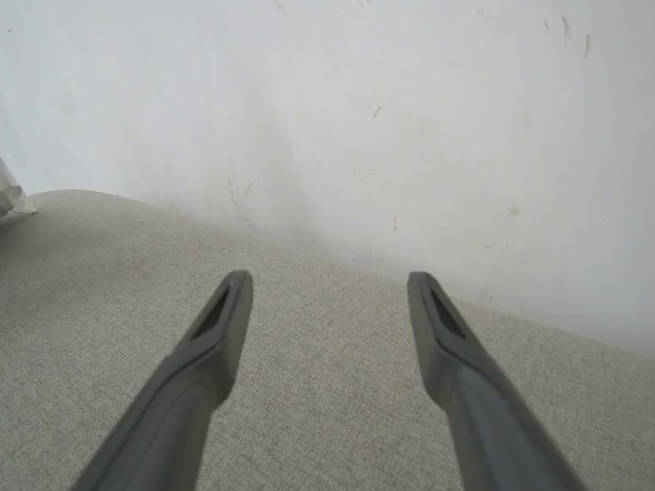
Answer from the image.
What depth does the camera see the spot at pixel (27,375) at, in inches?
10.5 inches.
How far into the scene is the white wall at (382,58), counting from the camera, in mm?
393 millimeters.
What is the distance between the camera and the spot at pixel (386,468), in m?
0.211 meters.
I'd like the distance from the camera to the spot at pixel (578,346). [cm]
30.1 centimeters.
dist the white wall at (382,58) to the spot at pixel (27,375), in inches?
15.2 inches.
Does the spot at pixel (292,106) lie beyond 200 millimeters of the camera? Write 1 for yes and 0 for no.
1
